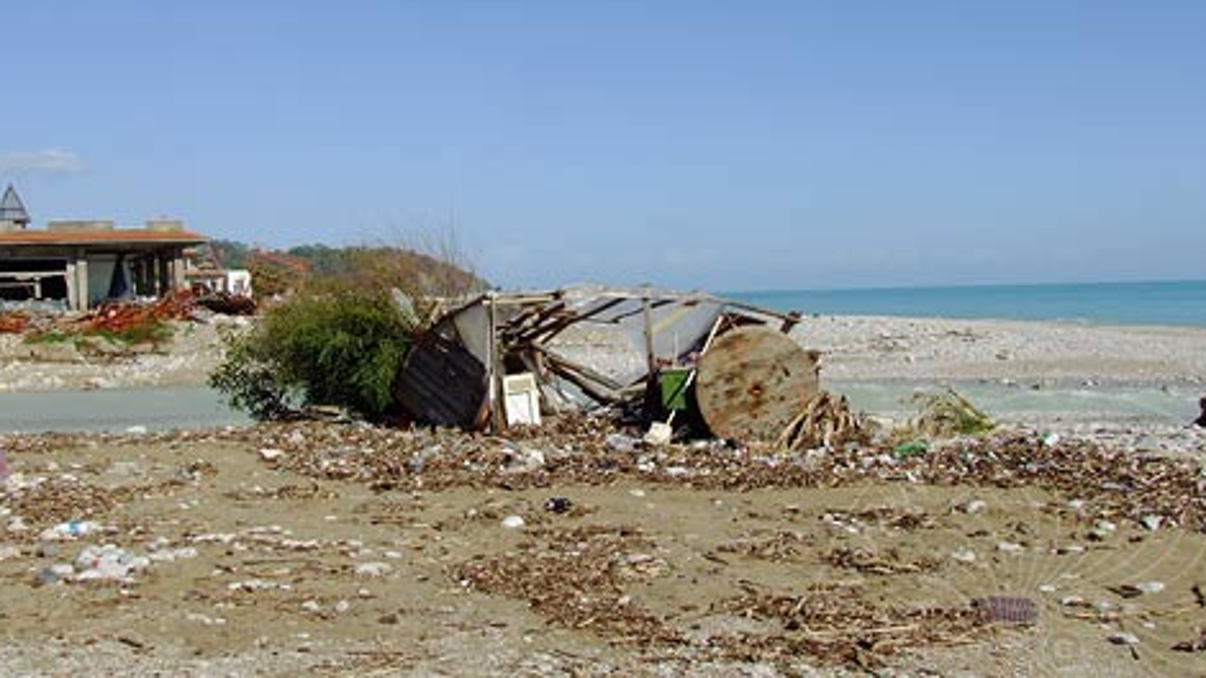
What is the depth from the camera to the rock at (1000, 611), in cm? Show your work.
Edges: (971, 608), (1039, 612)
Physical size parallel to the image plane ≈ 33.8 cm
Size in the image = √((1039 - 971)² + (612 - 608)²) = 68 px
Focal length ≈ 1320 px
Depth = focal length · physical size / size in the image = 1320 · 33.8 / 68 = 656.1 cm
